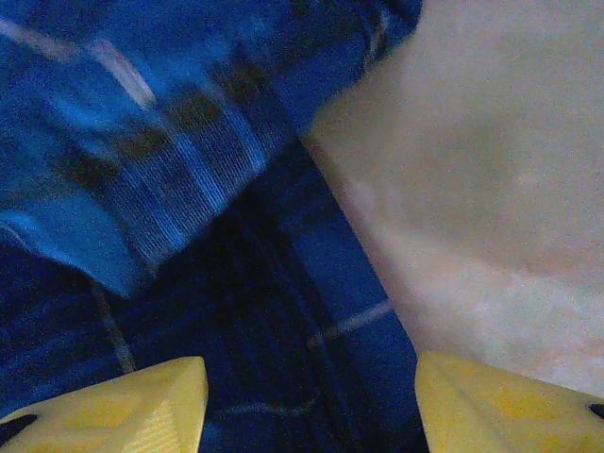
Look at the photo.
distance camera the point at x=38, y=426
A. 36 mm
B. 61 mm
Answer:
B
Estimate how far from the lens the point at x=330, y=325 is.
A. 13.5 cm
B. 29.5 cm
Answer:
A
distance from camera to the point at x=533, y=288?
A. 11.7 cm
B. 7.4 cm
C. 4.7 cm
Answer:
A
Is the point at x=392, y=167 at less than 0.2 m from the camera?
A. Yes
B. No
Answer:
A
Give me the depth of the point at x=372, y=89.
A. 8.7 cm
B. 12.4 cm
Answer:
B
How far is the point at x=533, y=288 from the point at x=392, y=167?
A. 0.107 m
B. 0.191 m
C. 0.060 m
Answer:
C
